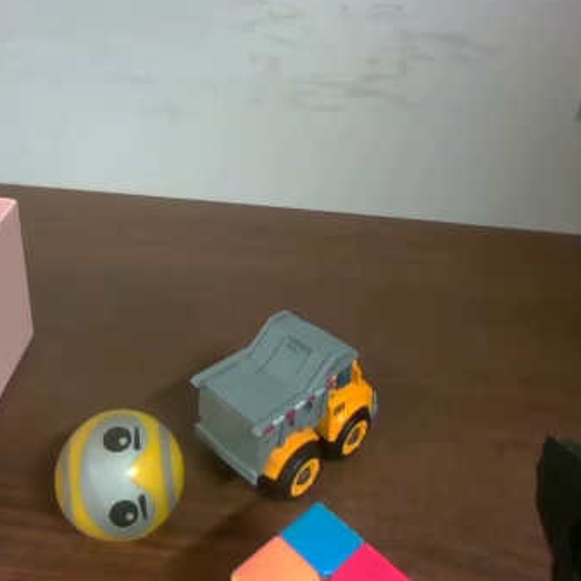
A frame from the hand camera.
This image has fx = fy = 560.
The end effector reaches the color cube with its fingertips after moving 3.0 centimeters to the right, 11.5 centimeters down and 7.7 centimeters forward.
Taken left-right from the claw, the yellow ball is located 4.9 centimeters to the left.
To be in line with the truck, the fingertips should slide 2.4 centimeters to the right.
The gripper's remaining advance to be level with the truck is 14.2 centimeters.
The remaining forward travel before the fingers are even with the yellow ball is 10.9 centimeters.
